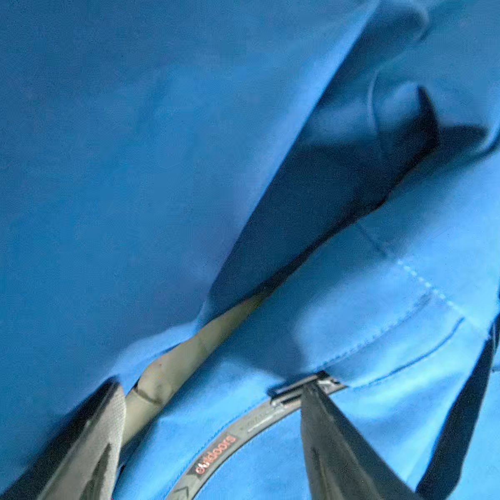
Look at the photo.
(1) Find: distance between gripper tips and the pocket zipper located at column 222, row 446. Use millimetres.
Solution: 30 mm.
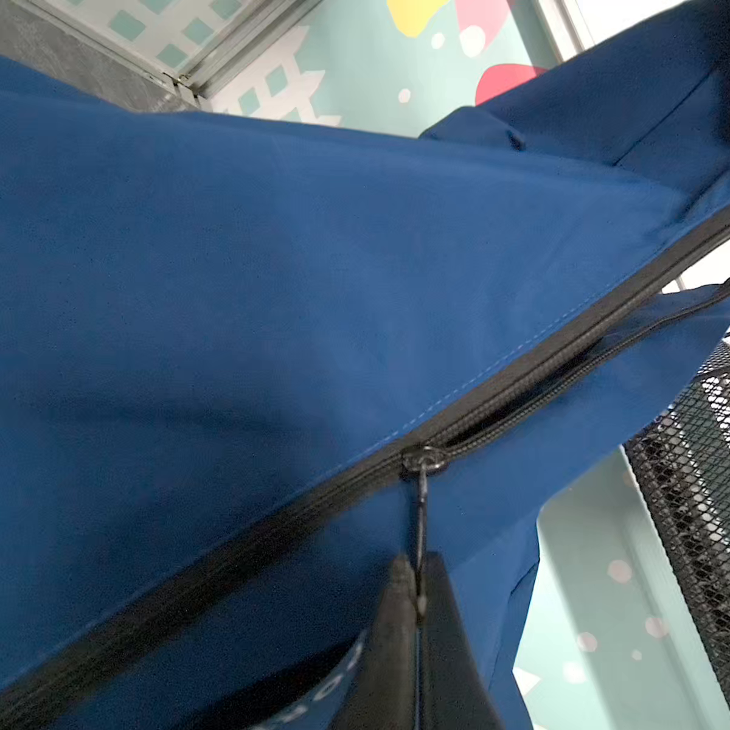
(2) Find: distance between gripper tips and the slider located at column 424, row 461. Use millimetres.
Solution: 27 mm.
